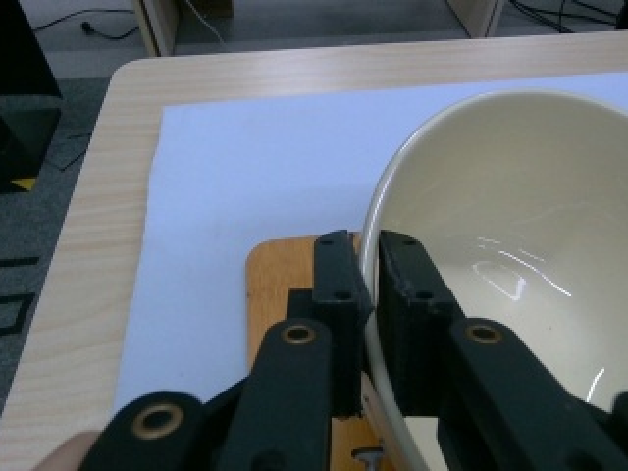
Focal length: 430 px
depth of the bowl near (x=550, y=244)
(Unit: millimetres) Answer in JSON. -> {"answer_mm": 143}
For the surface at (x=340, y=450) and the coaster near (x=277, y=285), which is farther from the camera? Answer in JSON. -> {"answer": "coaster near (x=277, y=285)"}
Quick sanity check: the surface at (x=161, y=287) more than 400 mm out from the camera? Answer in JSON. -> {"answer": false}
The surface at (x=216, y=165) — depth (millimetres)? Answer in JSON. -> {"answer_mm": 247}
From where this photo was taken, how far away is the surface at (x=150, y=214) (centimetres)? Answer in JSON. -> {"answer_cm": 22.5}
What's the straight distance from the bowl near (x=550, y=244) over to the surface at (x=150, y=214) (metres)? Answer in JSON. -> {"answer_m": 0.187}
